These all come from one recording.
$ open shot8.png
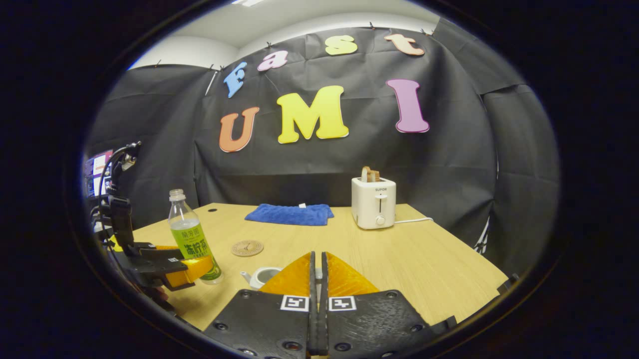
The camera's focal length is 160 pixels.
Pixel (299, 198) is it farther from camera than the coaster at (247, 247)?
yes
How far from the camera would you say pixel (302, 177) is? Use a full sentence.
In this image, the depth of pixel (302, 177) is roughly 82.7 centimeters.
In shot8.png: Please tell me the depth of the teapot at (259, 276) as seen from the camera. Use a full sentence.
The distance between the camera and the teapot at (259, 276) comes out to 20.8 centimeters.
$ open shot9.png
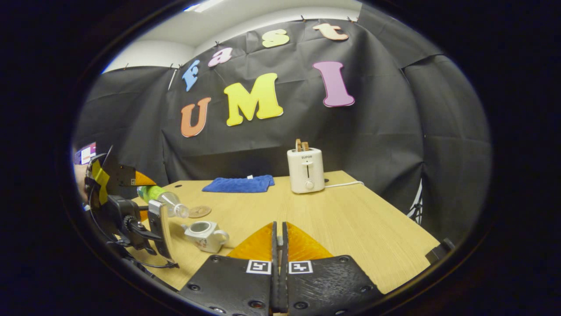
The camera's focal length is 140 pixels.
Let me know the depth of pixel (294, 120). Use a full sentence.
The estimated depth of pixel (294, 120) from the camera is 71.2 centimeters.
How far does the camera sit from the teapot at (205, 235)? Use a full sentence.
The distance between the camera and the teapot at (205, 235) comes out to 20.6 centimeters.
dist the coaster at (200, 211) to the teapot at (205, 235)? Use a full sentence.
As the crow flies, the coaster at (200, 211) to the teapot at (205, 235) is 25.6 centimeters.
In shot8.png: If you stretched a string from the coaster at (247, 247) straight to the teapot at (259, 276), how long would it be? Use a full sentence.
Measured point to point, the coaster at (247, 247) and the teapot at (259, 276) are 22.0 centimeters apart.
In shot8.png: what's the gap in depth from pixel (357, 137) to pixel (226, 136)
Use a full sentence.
From the viewpoint, pixel (226, 136) is farther than pixel (357, 137) by approximately 29.1 centimeters.
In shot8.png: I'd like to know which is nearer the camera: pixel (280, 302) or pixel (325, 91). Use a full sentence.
In the comparison between pixel (280, 302) and pixel (325, 91), the closer to the camera is pixel (280, 302).
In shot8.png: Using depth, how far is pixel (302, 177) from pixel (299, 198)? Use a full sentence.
The Euclidean distance from pixel (302, 177) to pixel (299, 198) measures 13.2 centimeters.
